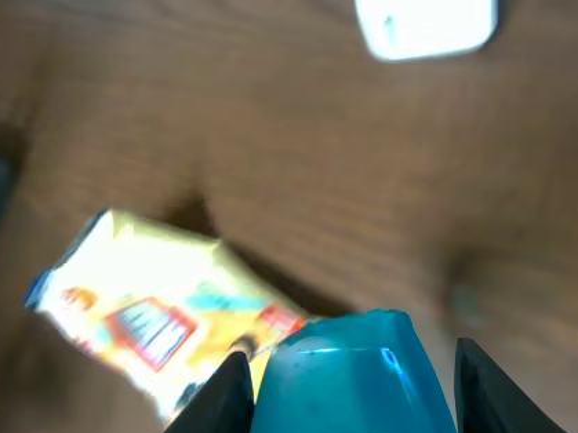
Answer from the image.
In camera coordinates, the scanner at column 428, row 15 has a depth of 280 mm.
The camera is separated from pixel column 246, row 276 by 324 mm.
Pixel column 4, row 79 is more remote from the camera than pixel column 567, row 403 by 313 mm.
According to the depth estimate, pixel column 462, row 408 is 84 mm from the camera.
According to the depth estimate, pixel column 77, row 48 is 510 mm from the camera.
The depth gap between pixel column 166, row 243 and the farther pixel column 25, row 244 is 121 mm.
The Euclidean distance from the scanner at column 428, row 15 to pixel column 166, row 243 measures 240 mm.
